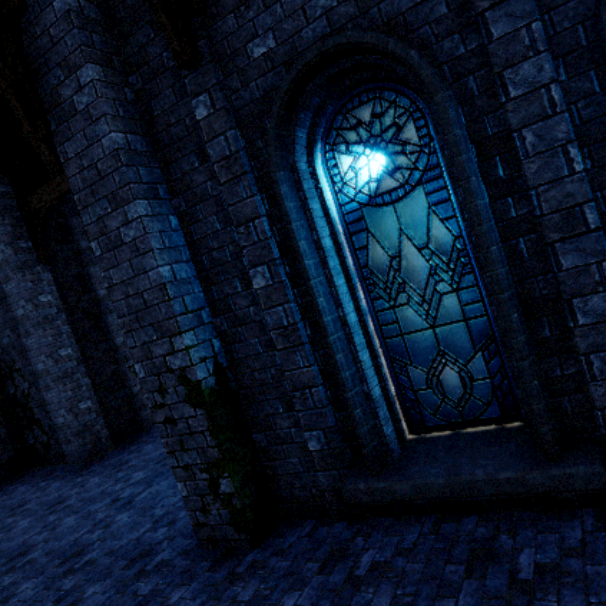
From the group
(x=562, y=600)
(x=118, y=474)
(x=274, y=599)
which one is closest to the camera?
(x=562, y=600)

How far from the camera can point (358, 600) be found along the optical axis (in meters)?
3.98

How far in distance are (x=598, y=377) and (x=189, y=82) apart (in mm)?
4978

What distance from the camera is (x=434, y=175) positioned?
4387mm

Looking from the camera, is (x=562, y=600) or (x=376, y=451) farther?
(x=376, y=451)

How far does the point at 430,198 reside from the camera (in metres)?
4.45

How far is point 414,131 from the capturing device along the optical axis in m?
4.40

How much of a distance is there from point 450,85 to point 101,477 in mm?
10701

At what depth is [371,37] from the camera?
3776 mm

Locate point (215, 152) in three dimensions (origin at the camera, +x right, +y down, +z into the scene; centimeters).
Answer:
(-93, -165, 509)

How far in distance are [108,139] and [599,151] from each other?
487 centimetres

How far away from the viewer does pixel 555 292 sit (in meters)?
3.71

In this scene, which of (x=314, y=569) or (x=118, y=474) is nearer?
(x=314, y=569)

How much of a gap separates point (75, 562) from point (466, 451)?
5803mm

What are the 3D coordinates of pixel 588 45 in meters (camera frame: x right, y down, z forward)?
(2.17, -1.97, 3.23)

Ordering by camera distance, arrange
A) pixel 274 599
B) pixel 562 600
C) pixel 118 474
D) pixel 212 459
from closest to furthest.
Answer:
pixel 562 600
pixel 274 599
pixel 212 459
pixel 118 474

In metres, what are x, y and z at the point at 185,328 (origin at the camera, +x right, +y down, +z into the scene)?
(-1.29, 0.28, 5.34)

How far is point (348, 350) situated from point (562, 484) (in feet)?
7.39

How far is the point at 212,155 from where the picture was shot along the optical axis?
5.12m

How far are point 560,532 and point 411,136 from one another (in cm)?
386

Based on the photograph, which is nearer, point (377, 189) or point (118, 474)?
point (377, 189)

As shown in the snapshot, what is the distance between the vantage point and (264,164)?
489cm

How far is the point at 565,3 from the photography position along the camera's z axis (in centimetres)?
325
